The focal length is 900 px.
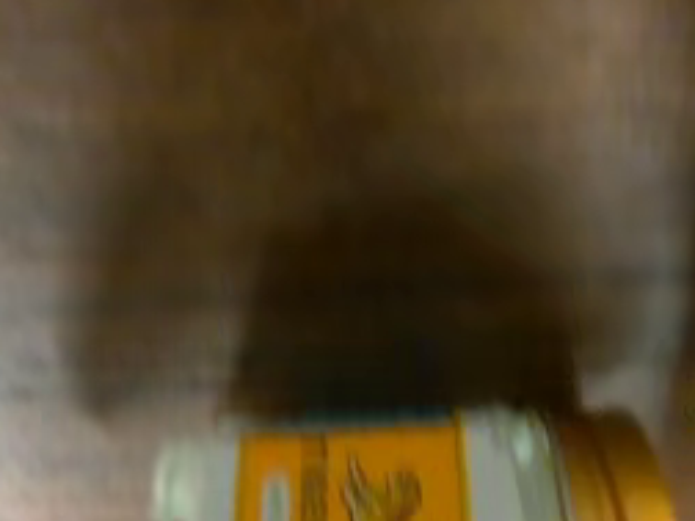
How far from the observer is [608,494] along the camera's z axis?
9.2 cm

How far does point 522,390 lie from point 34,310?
5.9 centimetres

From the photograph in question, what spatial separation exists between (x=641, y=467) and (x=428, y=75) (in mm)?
47

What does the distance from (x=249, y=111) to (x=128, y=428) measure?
0.04 meters

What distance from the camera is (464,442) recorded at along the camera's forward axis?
95mm

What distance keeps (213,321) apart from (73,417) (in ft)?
0.07

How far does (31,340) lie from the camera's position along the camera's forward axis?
10.7 cm

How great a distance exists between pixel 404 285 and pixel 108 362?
0.04 m

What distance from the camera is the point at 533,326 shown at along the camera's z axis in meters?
0.11

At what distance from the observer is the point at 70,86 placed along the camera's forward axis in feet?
0.31

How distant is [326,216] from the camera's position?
0.10 m

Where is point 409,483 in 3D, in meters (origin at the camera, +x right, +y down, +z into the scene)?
(0.007, 0.023, 0.091)

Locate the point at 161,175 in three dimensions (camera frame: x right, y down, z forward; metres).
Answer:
(-0.020, -0.009, 0.098)

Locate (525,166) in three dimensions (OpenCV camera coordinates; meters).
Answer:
(0.020, -0.010, 0.098)

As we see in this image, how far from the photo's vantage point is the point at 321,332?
106mm

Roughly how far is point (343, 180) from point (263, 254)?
0.01 meters

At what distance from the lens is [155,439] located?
113 millimetres

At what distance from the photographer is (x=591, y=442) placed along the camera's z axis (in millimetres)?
96
